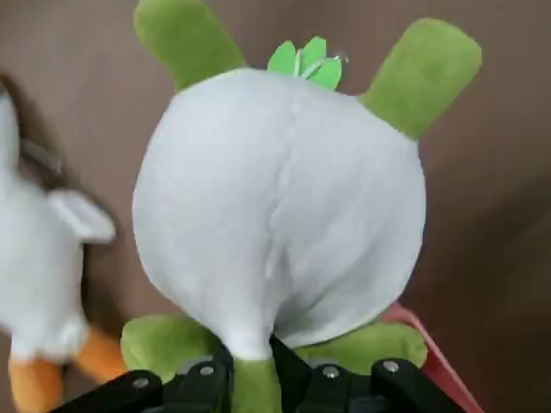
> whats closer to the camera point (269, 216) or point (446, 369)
Point (269, 216).
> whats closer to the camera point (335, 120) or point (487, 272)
Point (335, 120).
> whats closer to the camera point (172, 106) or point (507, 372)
Point (172, 106).
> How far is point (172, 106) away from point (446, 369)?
310 mm.
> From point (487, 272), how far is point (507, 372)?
109 mm.
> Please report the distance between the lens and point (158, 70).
390 mm.
